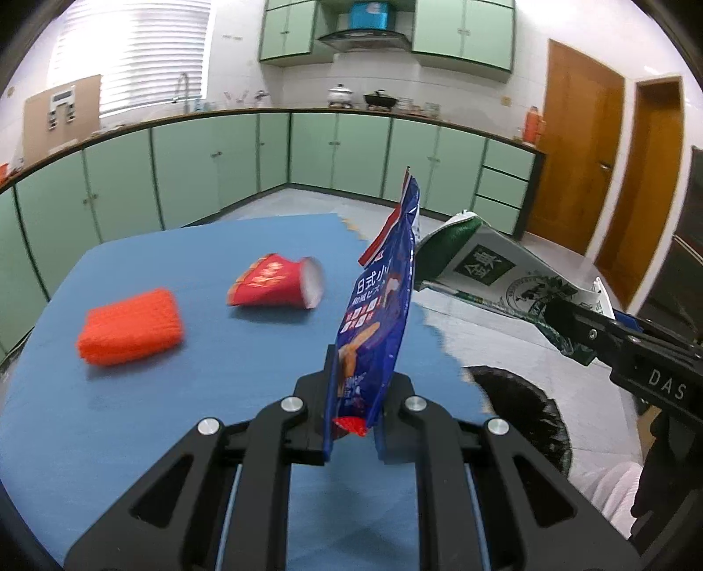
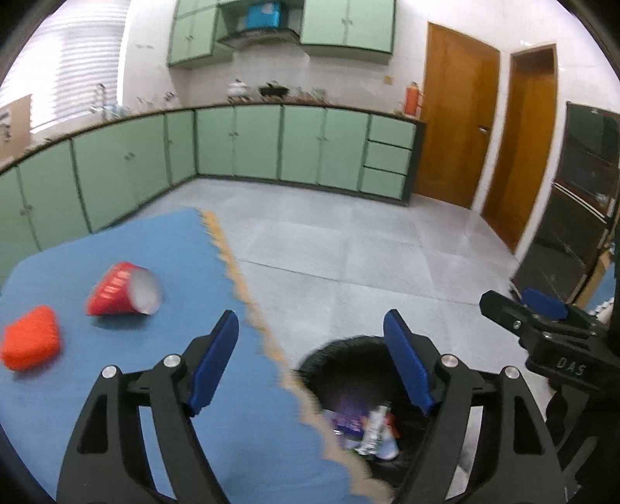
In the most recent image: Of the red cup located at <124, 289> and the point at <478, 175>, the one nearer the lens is the red cup located at <124, 289>.
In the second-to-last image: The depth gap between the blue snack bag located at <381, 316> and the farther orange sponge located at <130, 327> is 0.09 m.
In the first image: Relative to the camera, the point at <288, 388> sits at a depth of 0.20 m.
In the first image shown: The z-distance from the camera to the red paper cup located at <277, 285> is 0.25 m.
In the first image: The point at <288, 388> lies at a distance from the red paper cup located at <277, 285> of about 0.10 m.
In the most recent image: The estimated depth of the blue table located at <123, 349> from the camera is 0.16 m.
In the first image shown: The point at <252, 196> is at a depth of 2.03 m.
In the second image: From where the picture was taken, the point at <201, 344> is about 0.08 m away.
